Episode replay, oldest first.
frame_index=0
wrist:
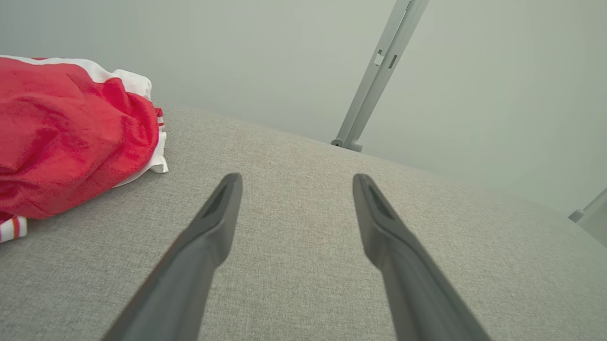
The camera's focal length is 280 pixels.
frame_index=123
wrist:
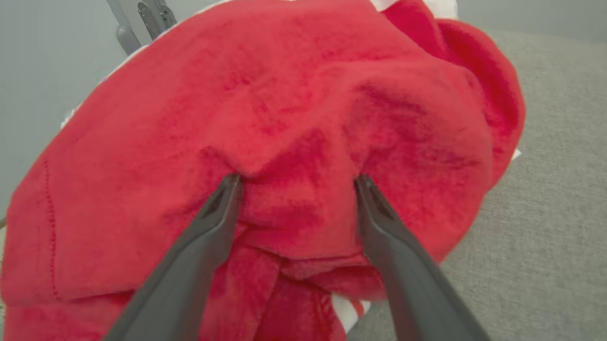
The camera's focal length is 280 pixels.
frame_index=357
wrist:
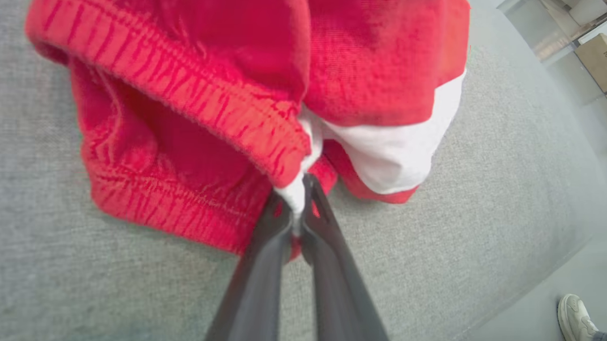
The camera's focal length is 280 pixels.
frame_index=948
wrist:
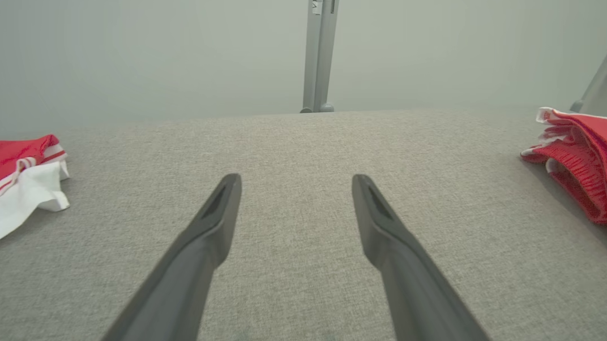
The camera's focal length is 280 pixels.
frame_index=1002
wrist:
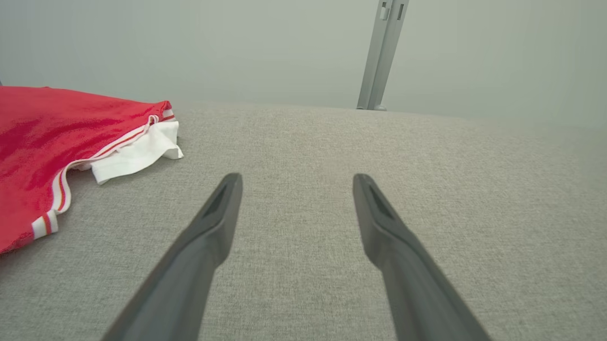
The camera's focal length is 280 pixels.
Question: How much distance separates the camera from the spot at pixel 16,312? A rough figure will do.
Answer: 0.15 meters

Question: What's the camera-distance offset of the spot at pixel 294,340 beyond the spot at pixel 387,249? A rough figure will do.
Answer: 0.07 meters

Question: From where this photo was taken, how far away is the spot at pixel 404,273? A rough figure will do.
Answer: 0.07 meters

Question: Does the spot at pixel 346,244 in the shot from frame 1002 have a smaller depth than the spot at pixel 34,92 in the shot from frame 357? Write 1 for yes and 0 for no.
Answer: 0

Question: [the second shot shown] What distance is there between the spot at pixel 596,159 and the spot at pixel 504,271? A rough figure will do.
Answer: 0.10 meters

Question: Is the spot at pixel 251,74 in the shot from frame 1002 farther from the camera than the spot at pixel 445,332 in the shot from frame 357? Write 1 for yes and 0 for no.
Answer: 1

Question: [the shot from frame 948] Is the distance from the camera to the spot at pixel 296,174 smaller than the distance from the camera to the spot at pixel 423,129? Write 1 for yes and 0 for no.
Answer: 1

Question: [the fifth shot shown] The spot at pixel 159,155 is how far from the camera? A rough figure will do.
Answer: 0.25 meters

